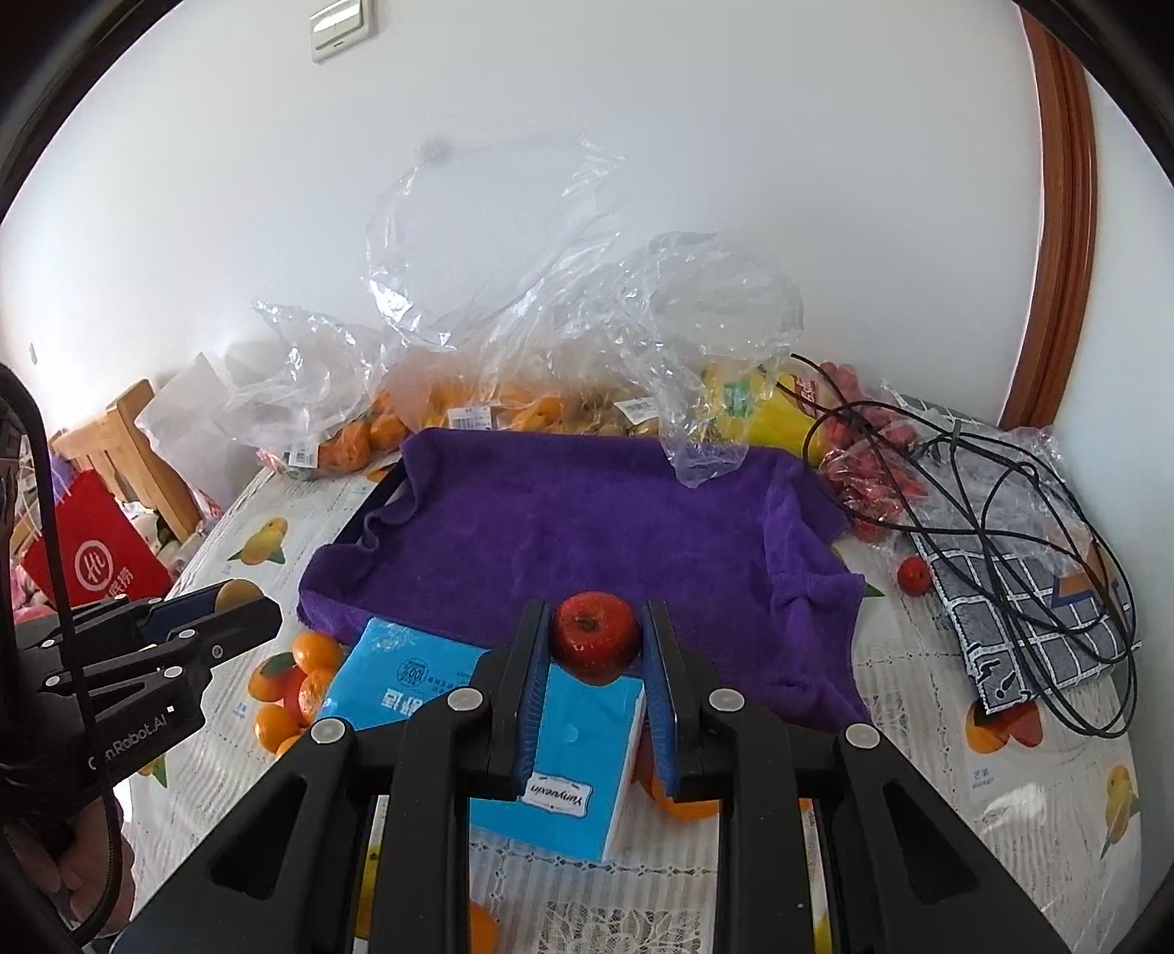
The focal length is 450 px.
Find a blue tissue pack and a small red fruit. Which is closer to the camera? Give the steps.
Blue tissue pack: at (569, 809), depth ≈ 14.7 cm
Small red fruit: at (596, 634), depth ≈ 10.4 cm
Comparison: 10.4 < 14.7
Closer: small red fruit
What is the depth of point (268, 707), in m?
0.209
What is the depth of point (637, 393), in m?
0.395
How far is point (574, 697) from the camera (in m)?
0.183
